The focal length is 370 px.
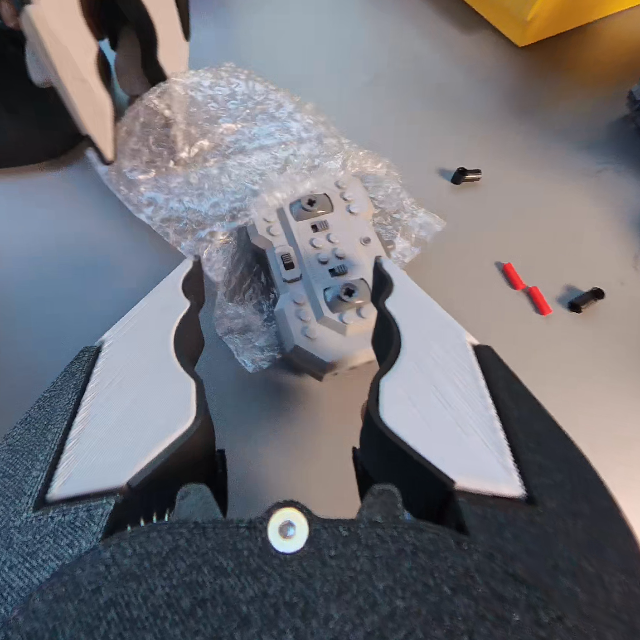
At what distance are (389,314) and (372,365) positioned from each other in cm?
8.6

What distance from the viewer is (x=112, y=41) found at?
19.9cm

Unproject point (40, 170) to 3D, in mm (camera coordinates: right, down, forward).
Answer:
(-181, -97, 217)

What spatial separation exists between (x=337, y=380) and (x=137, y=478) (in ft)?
0.419

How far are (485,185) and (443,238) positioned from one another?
50 millimetres

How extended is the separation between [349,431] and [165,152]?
161 mm

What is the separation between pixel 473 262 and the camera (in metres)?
0.210

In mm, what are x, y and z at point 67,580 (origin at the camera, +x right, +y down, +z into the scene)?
(-32, 33, 47)

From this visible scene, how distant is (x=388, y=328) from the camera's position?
0.104 m

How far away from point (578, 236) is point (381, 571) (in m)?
0.234

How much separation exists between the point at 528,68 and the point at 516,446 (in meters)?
0.310

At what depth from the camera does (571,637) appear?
48mm

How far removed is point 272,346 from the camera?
0.569 feet

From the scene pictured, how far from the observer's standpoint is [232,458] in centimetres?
16.8

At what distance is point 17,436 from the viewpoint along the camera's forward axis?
0.216 feet

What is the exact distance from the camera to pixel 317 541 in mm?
53

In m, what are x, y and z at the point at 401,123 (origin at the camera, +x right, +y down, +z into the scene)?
(0.055, -0.135, 0.245)

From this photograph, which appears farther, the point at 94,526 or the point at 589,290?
the point at 589,290

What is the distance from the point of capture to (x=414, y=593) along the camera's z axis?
0.162 ft
